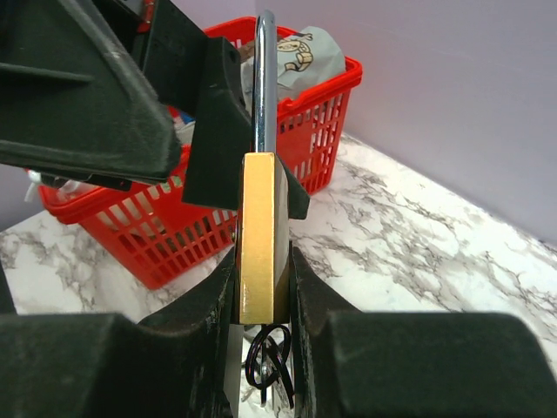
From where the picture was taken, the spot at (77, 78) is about 9.0 cm away.
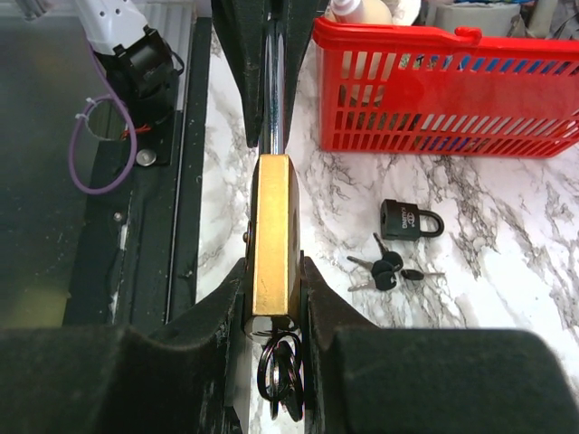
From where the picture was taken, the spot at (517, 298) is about 47.2 cm away.
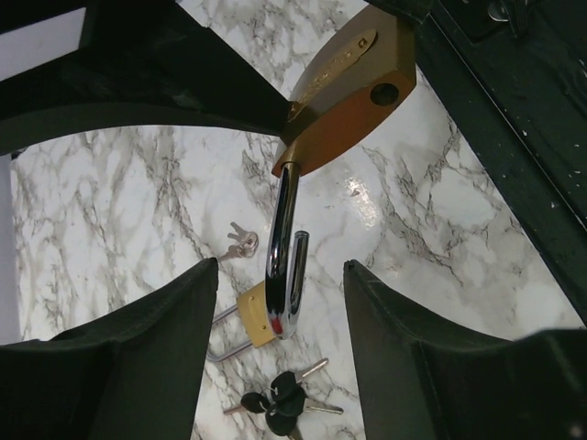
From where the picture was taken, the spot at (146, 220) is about 48.9 cm away.
